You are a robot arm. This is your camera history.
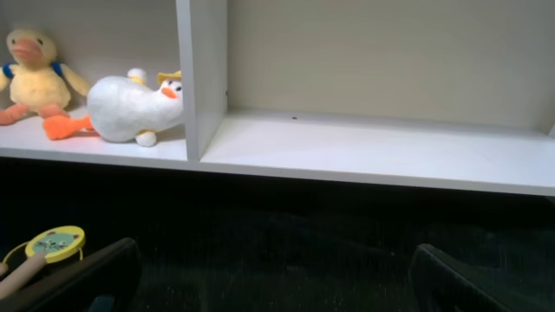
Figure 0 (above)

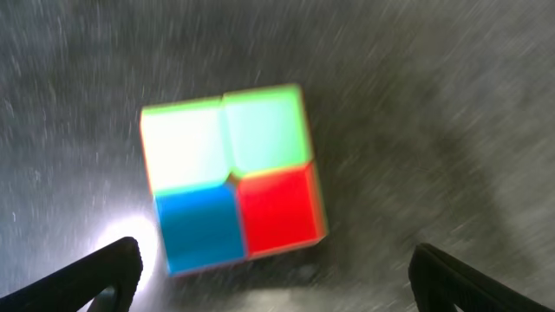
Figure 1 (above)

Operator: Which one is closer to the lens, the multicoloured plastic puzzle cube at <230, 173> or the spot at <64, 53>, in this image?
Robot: The multicoloured plastic puzzle cube at <230, 173> sits closer.
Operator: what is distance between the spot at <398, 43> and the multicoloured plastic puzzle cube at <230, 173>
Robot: About 120 millimetres.
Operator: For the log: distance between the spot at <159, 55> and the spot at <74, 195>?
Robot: Estimated: 76 millimetres.
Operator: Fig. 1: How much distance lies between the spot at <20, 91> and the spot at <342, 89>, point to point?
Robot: That's roughly 151 millimetres.
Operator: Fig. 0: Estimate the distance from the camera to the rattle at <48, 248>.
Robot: Roughly 282 millimetres.
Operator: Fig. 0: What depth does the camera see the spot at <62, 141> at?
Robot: Roughly 320 millimetres.
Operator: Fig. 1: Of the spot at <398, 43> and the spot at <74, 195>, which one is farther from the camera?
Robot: The spot at <398, 43> is deeper.
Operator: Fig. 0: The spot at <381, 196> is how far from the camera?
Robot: I'd estimate 414 millimetres.
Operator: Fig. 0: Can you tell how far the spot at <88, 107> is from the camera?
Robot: Maybe 312 millimetres.
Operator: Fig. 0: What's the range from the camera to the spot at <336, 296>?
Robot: 269 millimetres.
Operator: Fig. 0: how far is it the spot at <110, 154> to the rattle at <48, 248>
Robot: The distance is about 109 millimetres.
